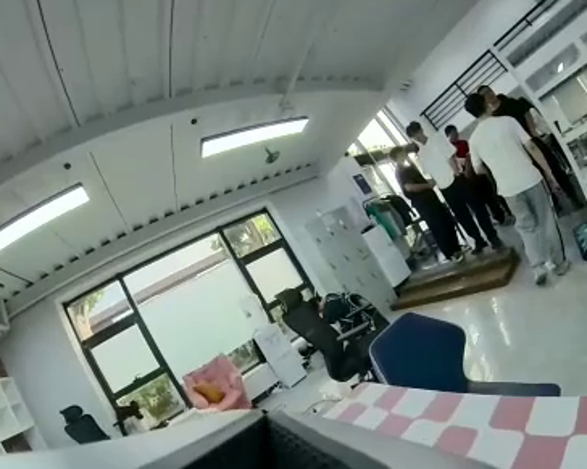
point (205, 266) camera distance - 3546 millimetres
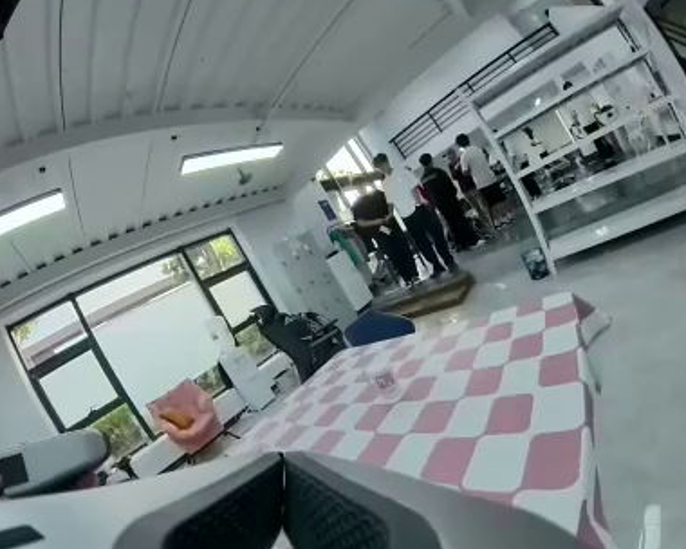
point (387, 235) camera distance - 3928 millimetres
